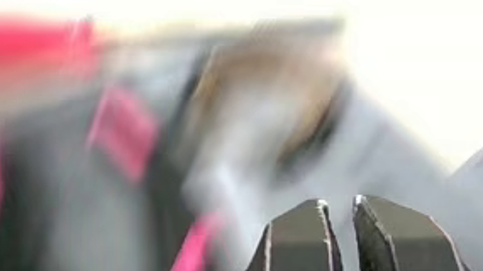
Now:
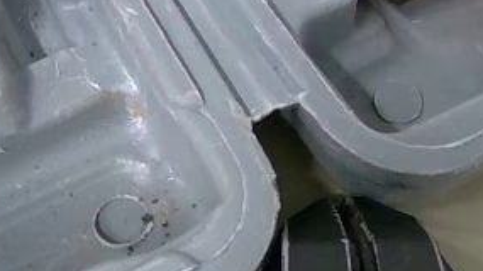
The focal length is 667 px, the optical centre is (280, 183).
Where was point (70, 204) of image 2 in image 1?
out of view
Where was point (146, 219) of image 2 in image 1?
out of view
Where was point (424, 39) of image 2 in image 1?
out of view
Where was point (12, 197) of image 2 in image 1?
out of view
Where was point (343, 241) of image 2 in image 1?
on the gripper
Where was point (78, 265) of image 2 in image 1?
out of view
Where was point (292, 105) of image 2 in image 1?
out of view
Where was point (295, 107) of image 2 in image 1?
out of view
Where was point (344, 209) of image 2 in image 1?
on the gripper
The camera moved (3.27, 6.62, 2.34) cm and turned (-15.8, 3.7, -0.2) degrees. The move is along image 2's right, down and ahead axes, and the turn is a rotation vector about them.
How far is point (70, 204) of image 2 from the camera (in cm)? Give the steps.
Match in image 1: out of view, so can't triangulate
Depth ≈ 9.4 cm
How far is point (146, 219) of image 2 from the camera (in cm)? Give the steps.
Match in image 1: out of view, so can't triangulate
Depth ≈ 9.6 cm
